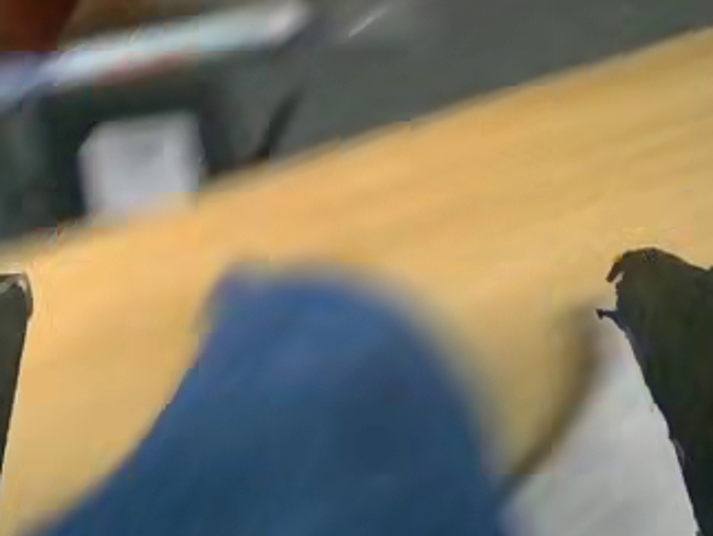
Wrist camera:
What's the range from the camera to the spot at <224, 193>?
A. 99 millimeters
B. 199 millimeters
B
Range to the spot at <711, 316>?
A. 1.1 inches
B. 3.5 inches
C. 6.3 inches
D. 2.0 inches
B
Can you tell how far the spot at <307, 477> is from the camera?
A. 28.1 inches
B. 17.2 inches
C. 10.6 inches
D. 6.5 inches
D
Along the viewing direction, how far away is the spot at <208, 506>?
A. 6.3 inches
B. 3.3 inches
A
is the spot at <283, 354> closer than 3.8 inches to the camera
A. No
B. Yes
A
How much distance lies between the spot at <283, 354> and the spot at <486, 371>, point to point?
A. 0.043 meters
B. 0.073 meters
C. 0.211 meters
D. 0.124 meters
A
